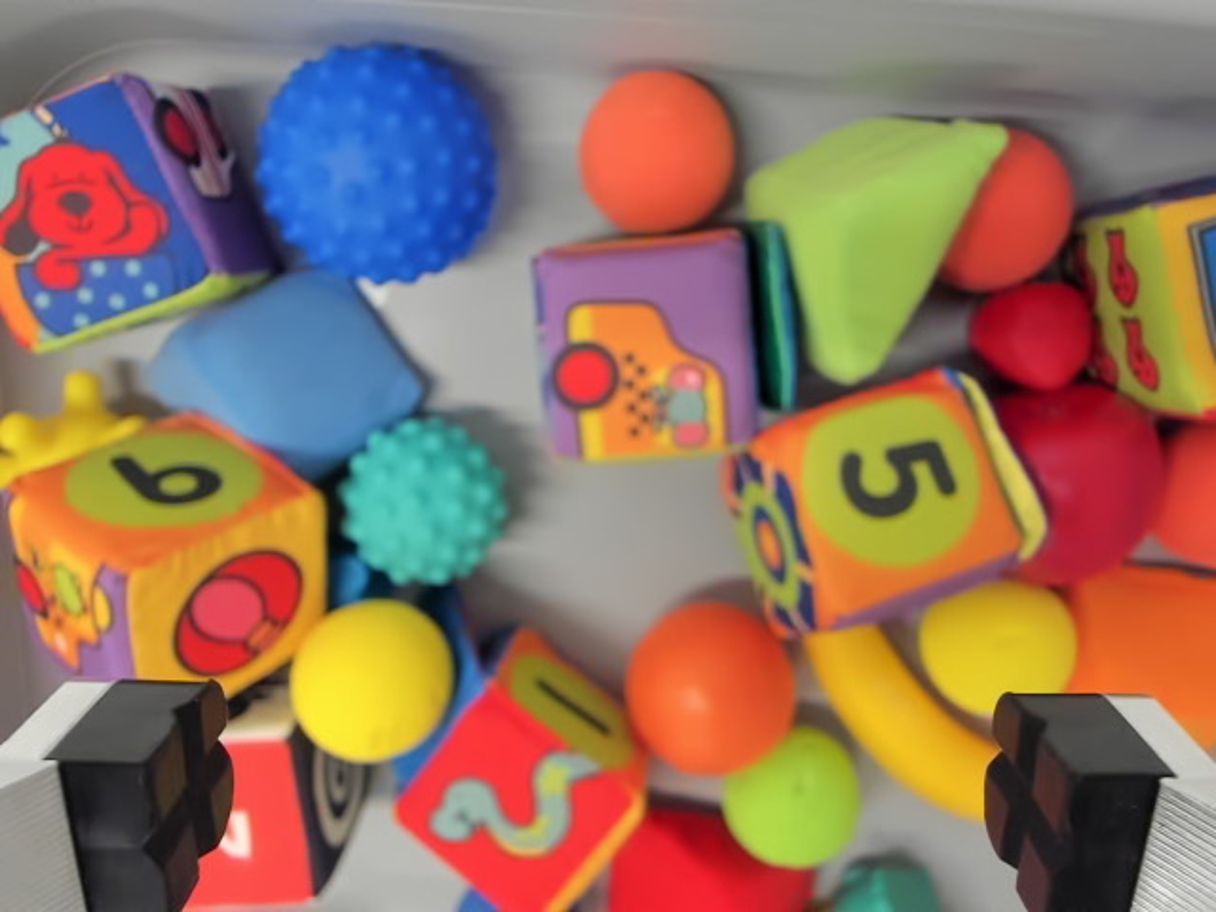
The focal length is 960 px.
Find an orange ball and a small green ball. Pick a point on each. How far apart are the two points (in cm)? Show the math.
Orange ball: at (711, 675), depth ≈ 38.6 cm
Small green ball: at (791, 808), depth ≈ 40.8 cm
Offset across the image ≈ 7.0 cm
Depth offset = 40.8 - 38.6 = 2.2 cm
Straight-line distance = √(offset across the image² + depth offset²) = √(7.0² + 2.2²) = 7.3 cm
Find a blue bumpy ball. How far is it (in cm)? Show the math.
Pixel: (377, 181)
Opposite edges: (259, 163), (494, 163)
Apparent span = 494 - 259 = 235 px
Actual span ≈ 8.2 cm
Depth = focal length × actual span / apparent span = 960 × 8.2 / 235 = 33.5 cm
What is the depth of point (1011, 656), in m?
0.391
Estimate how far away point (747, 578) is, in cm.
44.5
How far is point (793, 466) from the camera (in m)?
0.341
